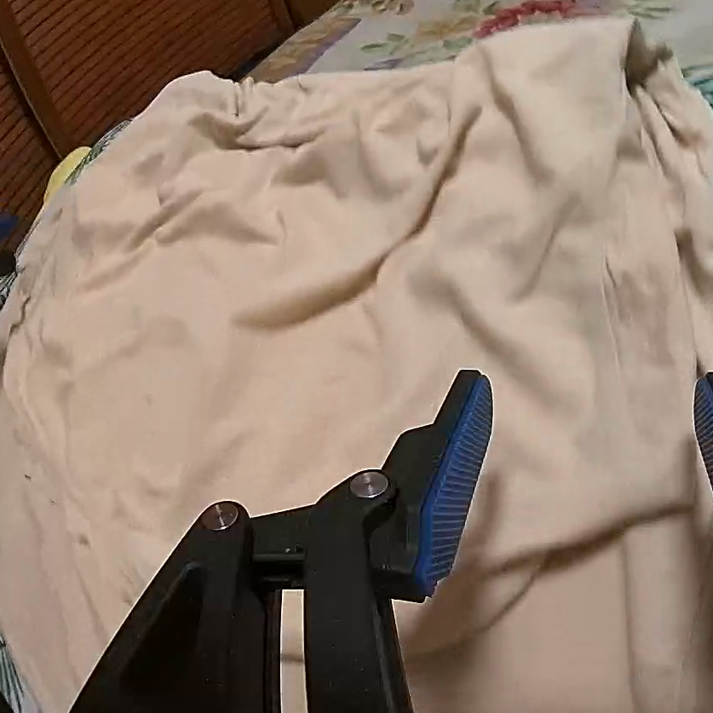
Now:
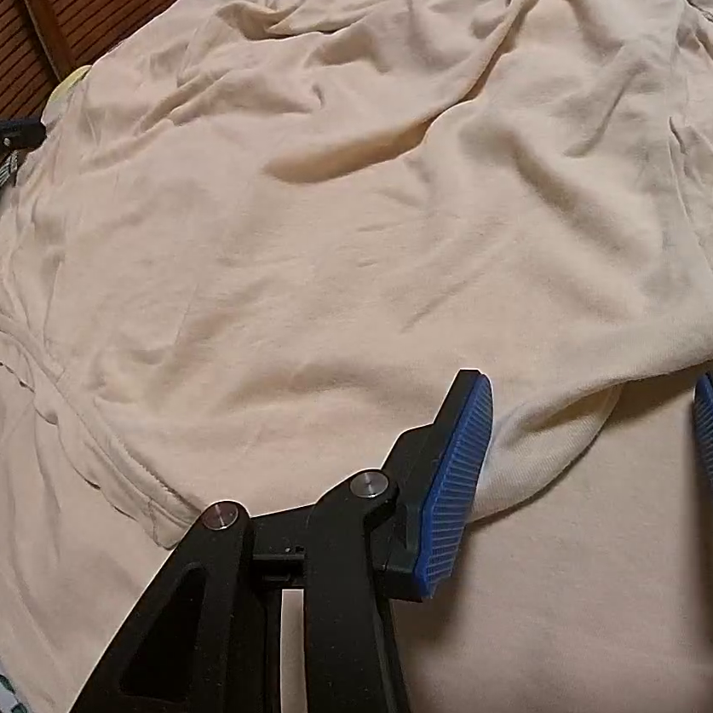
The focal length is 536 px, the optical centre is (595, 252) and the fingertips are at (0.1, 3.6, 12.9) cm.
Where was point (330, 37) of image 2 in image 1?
[290, 158]
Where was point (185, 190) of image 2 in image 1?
[172, 323]
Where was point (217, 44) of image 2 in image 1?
[192, 155]
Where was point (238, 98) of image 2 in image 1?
[212, 223]
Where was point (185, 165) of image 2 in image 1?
[170, 296]
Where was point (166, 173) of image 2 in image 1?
[153, 304]
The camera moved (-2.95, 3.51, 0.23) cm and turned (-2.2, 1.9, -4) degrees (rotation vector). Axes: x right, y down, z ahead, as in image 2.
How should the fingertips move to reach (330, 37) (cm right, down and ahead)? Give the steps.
Match in image 1: (290, 158)
Lens distortion: too large to triangulate
Estimated depth: about 20.8 cm
Right of the camera: about -12.1 cm
Down from the camera: about -9.8 cm
From the fingertips = (right, down, depth) - fingertips = (-12.1, -9.8, 20.8) - (0.1, 3.6, 12.9) = (-12.2, -13.4, 7.9) cm
Would closing now pinch that exact spot? no
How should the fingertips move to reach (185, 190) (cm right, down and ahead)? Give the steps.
Match in image 1: (172, 323)
Lens distortion: too large to triangulate
Estimated depth: about 16.3 cm
Right of the camera: about -16.1 cm
Down from the camera: about -2.5 cm
From the fingertips = (right, down, depth) - fingertips = (-16.1, -2.5, 16.3) - (0.1, 3.6, 12.9) = (-16.2, -6.1, 3.4) cm
Would closing now pinch that exact spot? no
